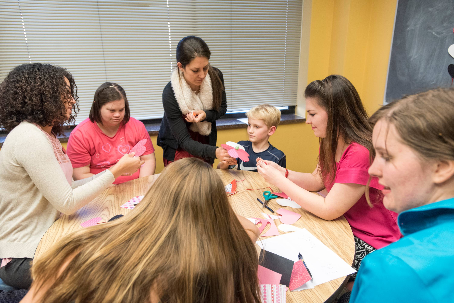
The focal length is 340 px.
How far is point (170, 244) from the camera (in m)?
0.762
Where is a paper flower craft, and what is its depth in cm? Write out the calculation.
Location: (236, 151)
Edge pixels: (221, 144), (248, 158)
Span in the image = √((248 − 221)² + (158 − 144)²) = 30 px
True span ≈ 15.5 cm
Depth = focal length × true span / span in the image = 340 × 15.5 / 30 = 175.7 cm
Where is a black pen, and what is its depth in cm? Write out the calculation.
Location: (305, 265)
Edge pixels: (298, 252), (313, 280)
Span in the image = √((313 − 298)² + (280 − 252)²) = 32 px
True span ≈ 9.8 cm
Depth = focal length × true span / span in the image = 340 × 9.8 / 32 = 104.1 cm
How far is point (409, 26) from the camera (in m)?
2.172
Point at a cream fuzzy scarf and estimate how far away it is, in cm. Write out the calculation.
Location: (193, 99)
Edge pixels: (178, 68), (210, 133)
Span in the image = √((210 − 178)² + (133 − 68)²) = 72 px
True span ≈ 40.7 cm
Depth = focal length × true span / span in the image = 340 × 40.7 / 72 = 192.2 cm
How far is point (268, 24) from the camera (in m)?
2.722
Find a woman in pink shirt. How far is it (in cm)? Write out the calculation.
Location: (338, 167)
Edge pixels: (317, 80), (351, 287)
Span in the image = √((351 − 317)² + (287 − 80)²) = 210 px
True span ≈ 79.6 cm
Depth = focal length × true span / span in the image = 340 × 79.6 / 210 = 128.9 cm
